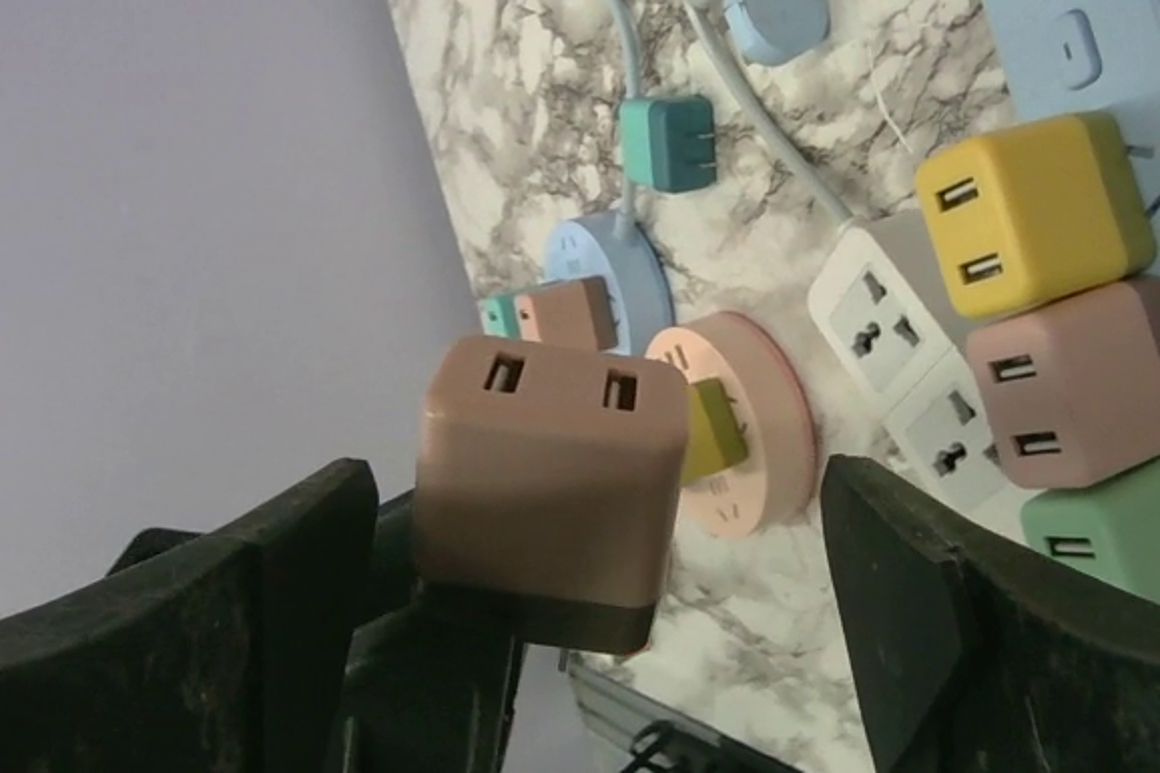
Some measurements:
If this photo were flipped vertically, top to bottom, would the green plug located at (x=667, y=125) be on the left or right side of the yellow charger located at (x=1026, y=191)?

Left

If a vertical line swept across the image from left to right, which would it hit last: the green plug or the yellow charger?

The yellow charger

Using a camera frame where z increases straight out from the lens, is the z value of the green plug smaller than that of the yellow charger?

No

